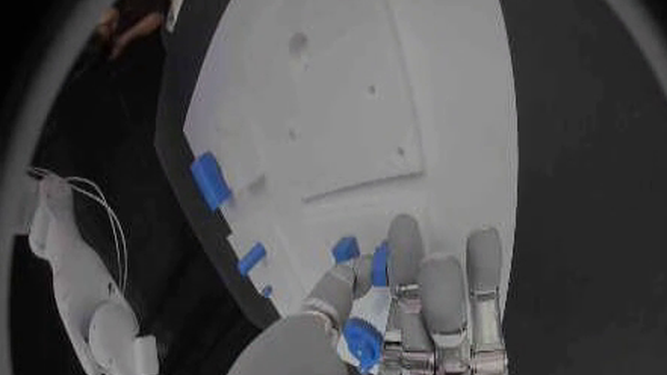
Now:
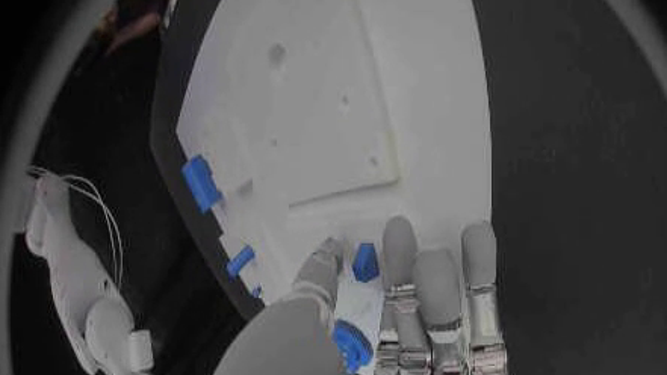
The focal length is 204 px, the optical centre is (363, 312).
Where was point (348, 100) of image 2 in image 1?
[373, 91]
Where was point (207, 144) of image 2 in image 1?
[218, 140]
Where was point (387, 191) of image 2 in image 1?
[411, 183]
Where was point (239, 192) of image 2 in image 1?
[250, 189]
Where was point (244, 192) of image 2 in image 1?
[255, 189]
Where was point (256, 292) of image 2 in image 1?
[266, 292]
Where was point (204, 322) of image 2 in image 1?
[210, 324]
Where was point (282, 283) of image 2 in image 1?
[293, 281]
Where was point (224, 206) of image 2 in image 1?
[234, 204]
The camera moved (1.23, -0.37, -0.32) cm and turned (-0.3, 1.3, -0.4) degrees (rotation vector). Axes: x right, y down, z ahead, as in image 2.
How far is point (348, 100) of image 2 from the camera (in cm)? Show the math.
In image 1: (373, 91)
Lens distortion: too large to triangulate
Depth ≈ 8.7 cm
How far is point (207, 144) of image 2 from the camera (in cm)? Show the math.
In image 1: (218, 140)
Lens distortion: too large to triangulate
Depth ≈ 15.6 cm
